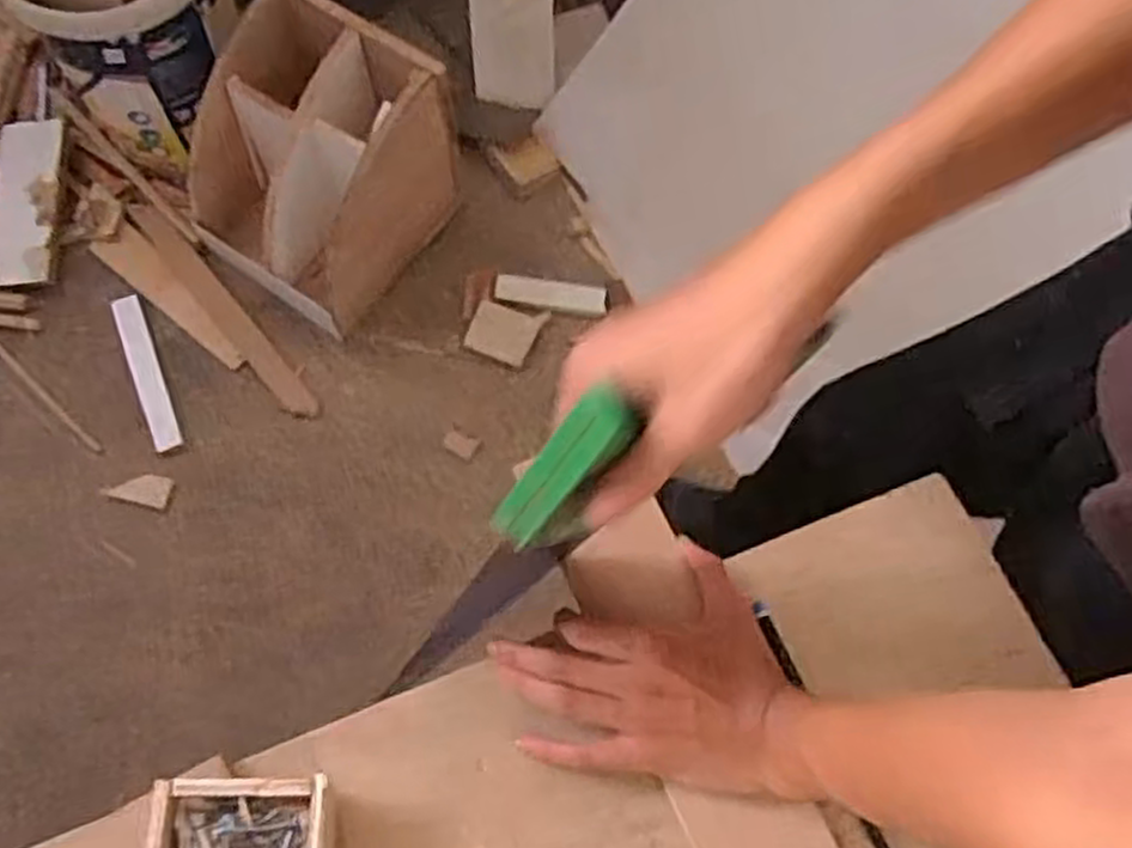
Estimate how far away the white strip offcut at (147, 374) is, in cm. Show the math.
Opposite edges: (123, 297), (171, 452)
Real size: about 25.7 cm
Size in the image = sqrt((171 - 123)^2 + (452 - 297)^2) = 162 px
Focal length: about 910 px
Depth = focal length * real size / size in the image = 910 * 25.7 / 162 = 144.4 cm
